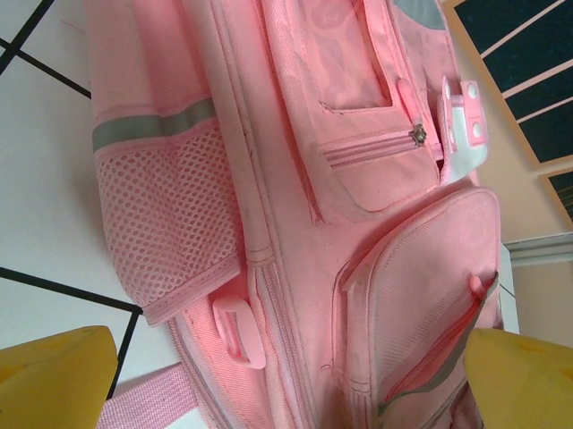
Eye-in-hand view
Question: In terms of the image's left and right, which way does the bag near (289,147) go to reach the silver zipper slider near (418,134)?
Answer: right

Question: Which way must the bag near (289,147) move to reach the pink fabric near (162,399), left or right?
Answer: left

Question: If the silver zipper slider near (418,134) is your reference, is the pink fabric near (162,399) up or down in this image?
Answer: down

Question: From what you can see on screen, is the bag near (289,147) up or down from the pink fabric near (162,399)?
Answer: up

